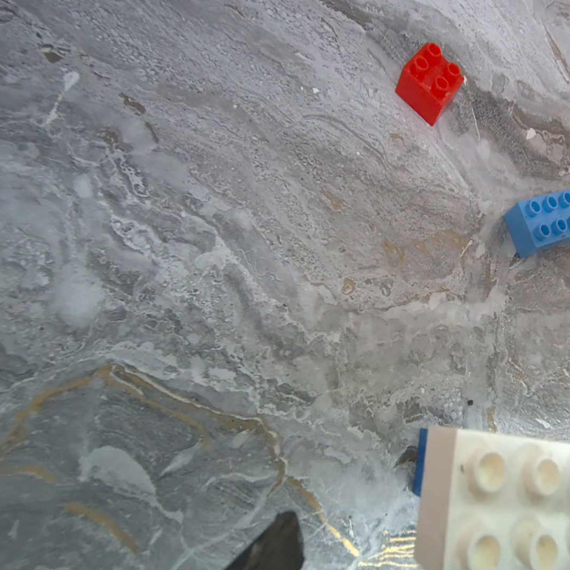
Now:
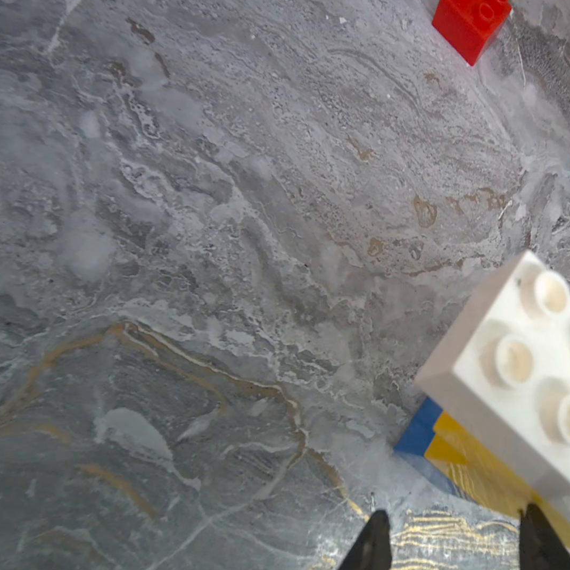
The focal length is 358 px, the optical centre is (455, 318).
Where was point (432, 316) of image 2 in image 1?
[403, 346]
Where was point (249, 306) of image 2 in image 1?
[231, 344]
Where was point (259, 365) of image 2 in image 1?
[240, 399]
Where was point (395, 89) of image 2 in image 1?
[364, 147]
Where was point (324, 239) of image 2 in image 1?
[301, 281]
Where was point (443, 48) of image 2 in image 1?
[405, 112]
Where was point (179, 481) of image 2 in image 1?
[161, 514]
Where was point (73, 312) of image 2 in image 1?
[61, 357]
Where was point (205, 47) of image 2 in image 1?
[192, 116]
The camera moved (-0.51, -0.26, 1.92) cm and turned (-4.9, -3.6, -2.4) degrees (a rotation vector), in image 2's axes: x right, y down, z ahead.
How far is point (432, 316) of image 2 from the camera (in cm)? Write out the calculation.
In image 1: (403, 346)
Lens distortion: small
Without the rotation = (403, 346) rotated by (4.9, 3.6, 2.4) degrees = (425, 314)
Parallax in x = 425 - 432 = -7 px, too small to triangulate
Depth: about 18.6 cm
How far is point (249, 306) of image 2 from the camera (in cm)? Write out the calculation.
In image 1: (231, 344)
Lens distortion: small
Without the rotation = (231, 344) rotated by (4.9, 3.6, 2.4) degrees = (261, 304)
Parallax in x = 261 - 249 = 12 px
Pixels from centre = 261 - 455 = -194 px
Depth = (focal length * move right - pixels from centre * move ahead) / parallax = (358 * (-0.51) - (-194) * 1.92) / 12 = (-182.58 - (-372.48)) / 12 = 189.9 / 12 = 15.8 cm
